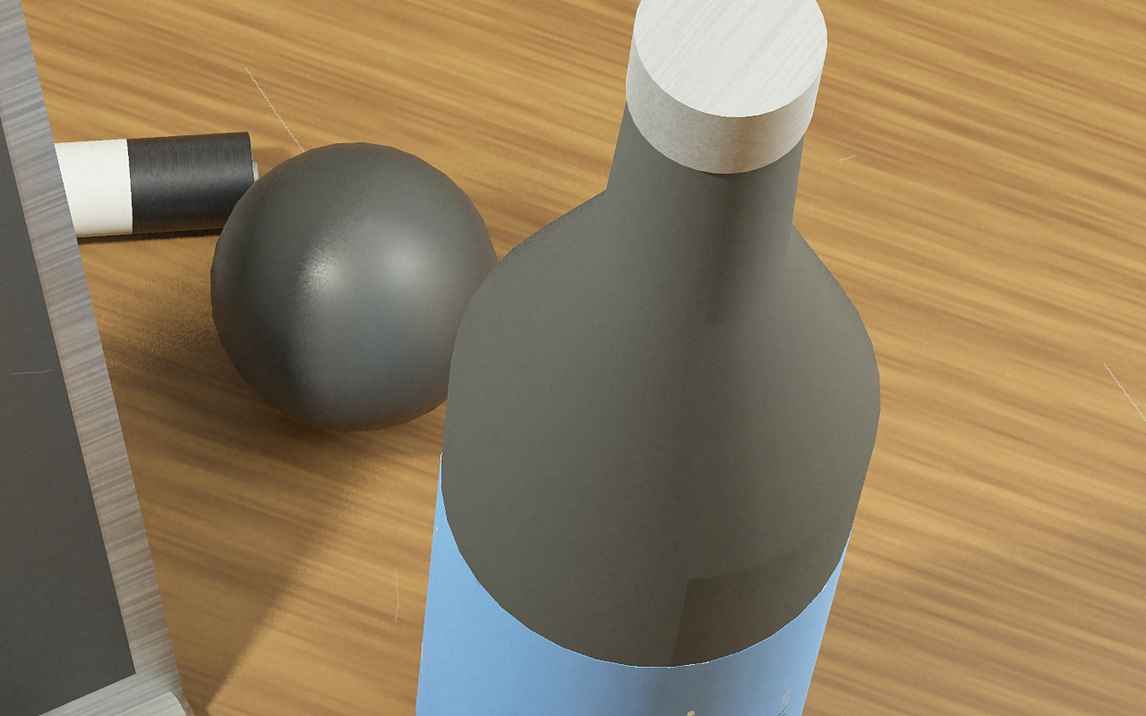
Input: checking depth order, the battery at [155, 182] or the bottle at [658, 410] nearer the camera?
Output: The bottle.
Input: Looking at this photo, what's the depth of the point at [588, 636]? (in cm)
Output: Approximately 84.5 cm.
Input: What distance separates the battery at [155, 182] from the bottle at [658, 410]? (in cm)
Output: Approximately 27.1 cm.
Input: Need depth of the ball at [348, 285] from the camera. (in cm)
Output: Approximately 99.0 cm.
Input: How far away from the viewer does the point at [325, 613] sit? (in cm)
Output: Approximately 101.8 cm.
